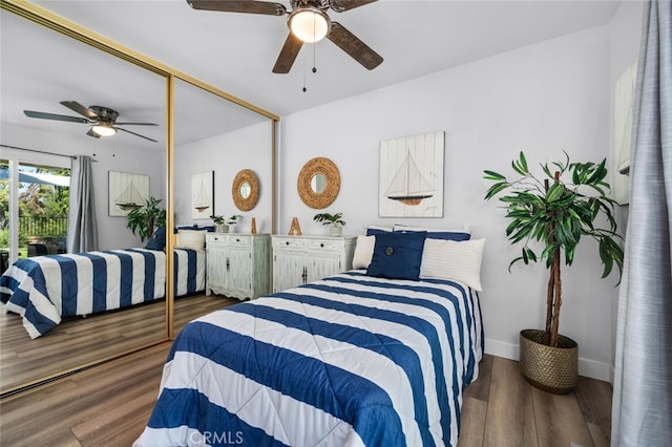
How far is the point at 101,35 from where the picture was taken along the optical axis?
2.20 metres

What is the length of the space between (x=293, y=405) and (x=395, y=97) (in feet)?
9.66

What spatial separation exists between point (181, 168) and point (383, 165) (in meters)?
2.07

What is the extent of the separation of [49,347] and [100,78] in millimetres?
2132

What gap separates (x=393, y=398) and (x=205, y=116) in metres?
3.45

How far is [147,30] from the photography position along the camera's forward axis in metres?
2.17

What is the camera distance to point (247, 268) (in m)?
3.59

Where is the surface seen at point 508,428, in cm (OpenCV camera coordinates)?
(94, 112, 155)

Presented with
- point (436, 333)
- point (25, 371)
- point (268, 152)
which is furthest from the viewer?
point (268, 152)

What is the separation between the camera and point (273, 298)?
68.2 inches

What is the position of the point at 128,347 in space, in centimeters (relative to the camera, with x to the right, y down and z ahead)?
(-176, 106, 242)

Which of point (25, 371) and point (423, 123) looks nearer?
point (25, 371)

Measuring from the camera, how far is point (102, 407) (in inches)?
66.6

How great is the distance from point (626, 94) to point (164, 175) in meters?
3.50

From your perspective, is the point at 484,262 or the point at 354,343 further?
the point at 484,262

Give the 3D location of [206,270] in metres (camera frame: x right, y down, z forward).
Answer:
(-1.53, 0.55, 3.36)

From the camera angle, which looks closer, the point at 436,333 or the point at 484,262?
the point at 436,333

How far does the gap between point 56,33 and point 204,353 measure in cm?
248

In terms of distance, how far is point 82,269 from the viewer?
7.42 feet

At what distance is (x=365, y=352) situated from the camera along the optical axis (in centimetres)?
106

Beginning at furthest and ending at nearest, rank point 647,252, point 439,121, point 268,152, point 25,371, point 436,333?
point 268,152 > point 439,121 > point 25,371 > point 436,333 > point 647,252

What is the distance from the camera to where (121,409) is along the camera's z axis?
65.6 inches

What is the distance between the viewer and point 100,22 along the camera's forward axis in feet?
6.79
